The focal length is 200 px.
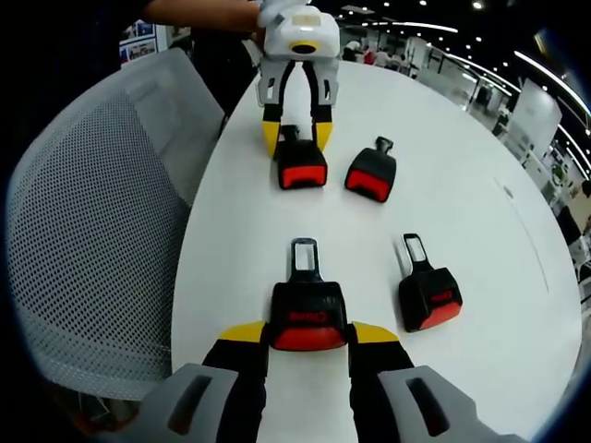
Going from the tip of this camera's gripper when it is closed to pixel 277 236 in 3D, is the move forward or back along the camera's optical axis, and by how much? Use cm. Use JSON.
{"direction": "forward", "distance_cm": 5.2}

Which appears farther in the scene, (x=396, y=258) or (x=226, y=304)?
(x=396, y=258)

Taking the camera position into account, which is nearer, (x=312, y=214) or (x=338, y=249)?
(x=338, y=249)

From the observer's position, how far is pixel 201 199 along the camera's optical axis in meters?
0.200

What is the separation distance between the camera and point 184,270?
15.2cm

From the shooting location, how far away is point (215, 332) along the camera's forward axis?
0.413 ft

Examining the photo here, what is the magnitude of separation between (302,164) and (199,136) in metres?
0.242

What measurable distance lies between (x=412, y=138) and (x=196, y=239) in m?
0.397

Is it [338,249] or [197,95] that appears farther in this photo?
[197,95]

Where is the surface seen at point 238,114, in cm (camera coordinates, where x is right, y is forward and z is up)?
(-12.9, 33.4, 23.2)

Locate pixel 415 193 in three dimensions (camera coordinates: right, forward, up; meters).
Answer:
(0.146, 0.221, 0.046)

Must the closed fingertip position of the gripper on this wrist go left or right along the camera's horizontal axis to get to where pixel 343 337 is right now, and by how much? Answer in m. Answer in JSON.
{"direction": "right", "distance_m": 0.021}

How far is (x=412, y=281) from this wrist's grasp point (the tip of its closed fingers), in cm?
8.7

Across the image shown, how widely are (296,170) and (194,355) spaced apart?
19.5cm

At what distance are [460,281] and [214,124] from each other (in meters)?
0.449

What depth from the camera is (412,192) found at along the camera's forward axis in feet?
0.728

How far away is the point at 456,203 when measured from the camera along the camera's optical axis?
219mm

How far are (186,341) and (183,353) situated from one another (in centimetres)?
1.1

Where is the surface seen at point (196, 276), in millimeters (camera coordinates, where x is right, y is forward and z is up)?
(-93, 151, -41)

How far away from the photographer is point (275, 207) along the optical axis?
0.197 metres

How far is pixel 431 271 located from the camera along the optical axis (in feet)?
0.445

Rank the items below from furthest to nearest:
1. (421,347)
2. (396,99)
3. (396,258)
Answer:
(396,99), (396,258), (421,347)

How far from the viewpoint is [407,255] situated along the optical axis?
16.4cm

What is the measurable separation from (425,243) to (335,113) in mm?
303

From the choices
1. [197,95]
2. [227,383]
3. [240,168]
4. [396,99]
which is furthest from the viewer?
[396,99]

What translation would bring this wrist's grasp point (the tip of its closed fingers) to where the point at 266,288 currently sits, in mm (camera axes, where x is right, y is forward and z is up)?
(-33, 24, 15)

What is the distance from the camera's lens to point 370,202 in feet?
0.678
